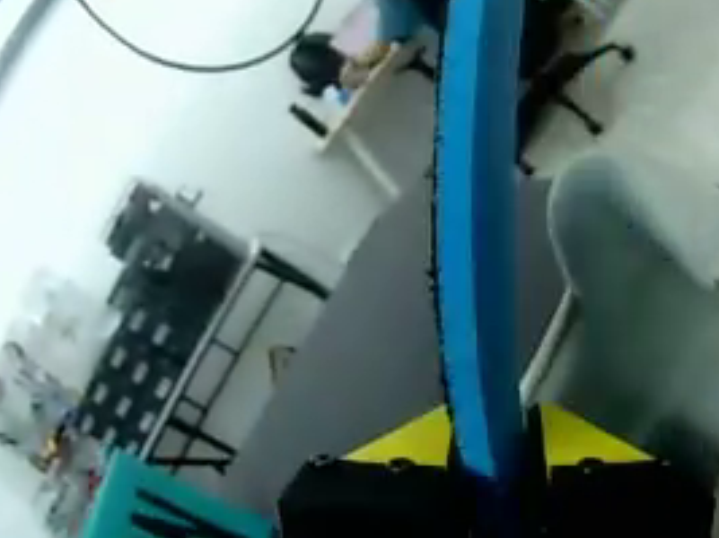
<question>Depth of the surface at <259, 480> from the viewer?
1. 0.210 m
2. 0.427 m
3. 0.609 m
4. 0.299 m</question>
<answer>3</answer>
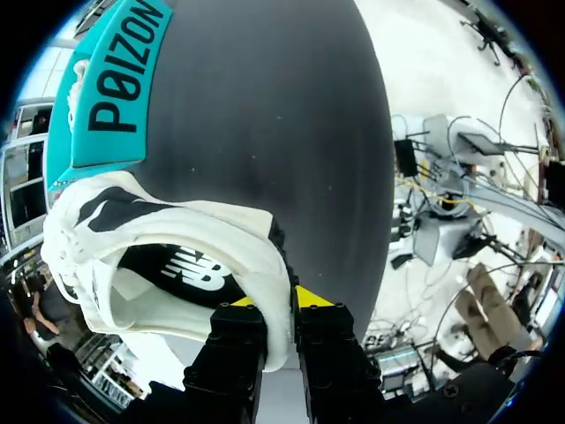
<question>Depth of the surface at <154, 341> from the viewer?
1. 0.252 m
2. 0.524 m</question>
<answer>1</answer>
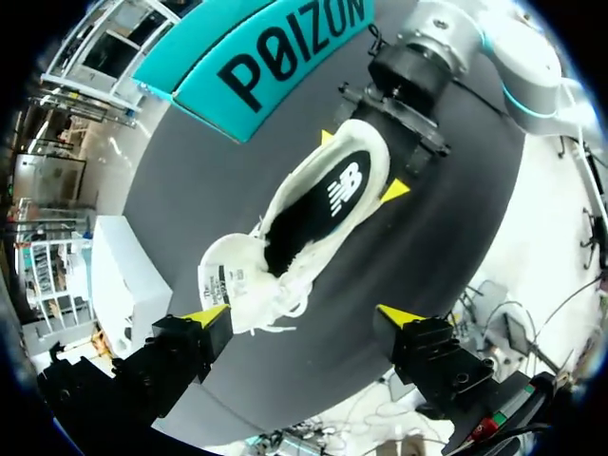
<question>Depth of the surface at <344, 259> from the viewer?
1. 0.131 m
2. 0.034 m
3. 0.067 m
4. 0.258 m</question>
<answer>4</answer>
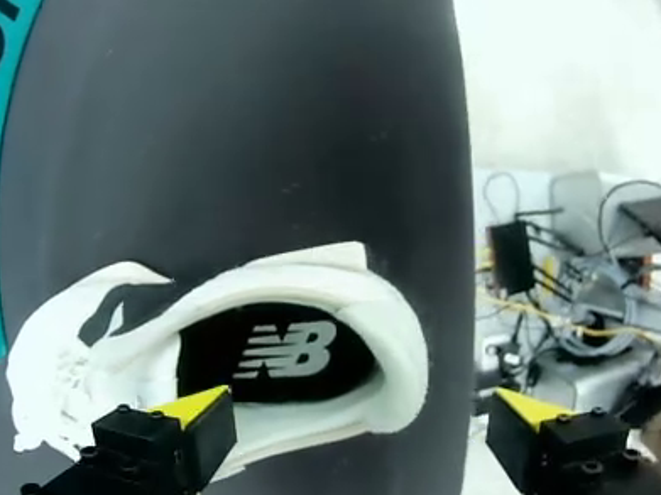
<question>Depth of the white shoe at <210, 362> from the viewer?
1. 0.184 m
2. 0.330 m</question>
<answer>1</answer>
